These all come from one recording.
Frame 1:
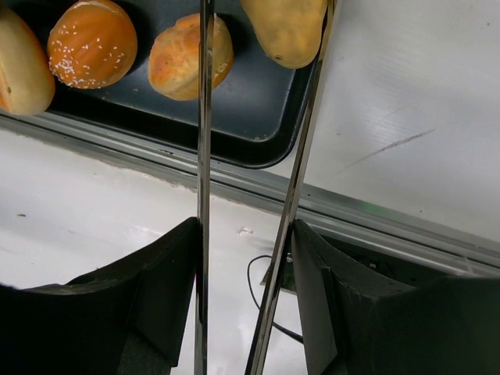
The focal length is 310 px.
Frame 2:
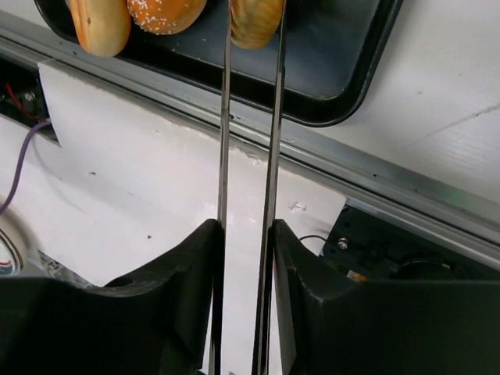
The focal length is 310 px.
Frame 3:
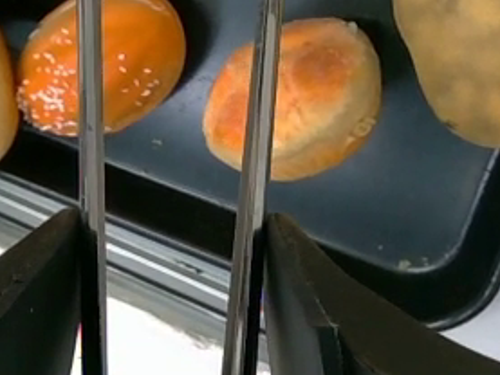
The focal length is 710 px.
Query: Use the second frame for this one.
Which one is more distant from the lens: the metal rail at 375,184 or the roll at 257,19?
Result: The metal rail is farther.
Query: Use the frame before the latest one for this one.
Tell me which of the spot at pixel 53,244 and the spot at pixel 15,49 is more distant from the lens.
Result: The spot at pixel 53,244 is the more distant one.
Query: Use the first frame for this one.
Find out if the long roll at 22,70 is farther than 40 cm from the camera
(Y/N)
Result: N
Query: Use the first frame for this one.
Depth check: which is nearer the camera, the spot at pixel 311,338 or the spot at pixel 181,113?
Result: The spot at pixel 311,338, it seems.
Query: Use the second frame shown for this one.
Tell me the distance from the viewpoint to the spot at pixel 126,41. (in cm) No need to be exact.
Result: Somewhere near 26 cm.
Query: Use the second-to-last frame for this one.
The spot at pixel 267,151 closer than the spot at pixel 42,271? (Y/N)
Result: Y
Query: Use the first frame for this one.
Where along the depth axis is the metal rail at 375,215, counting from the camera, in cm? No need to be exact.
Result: I'd estimate 32 cm.
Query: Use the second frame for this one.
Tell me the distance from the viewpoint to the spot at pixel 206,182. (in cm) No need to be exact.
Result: Looks like 36 cm.
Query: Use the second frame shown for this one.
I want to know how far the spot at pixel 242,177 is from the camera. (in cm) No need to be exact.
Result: It's 33 cm away.
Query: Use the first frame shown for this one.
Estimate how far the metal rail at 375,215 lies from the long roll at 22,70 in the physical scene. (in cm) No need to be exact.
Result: Best guess: 33 cm.
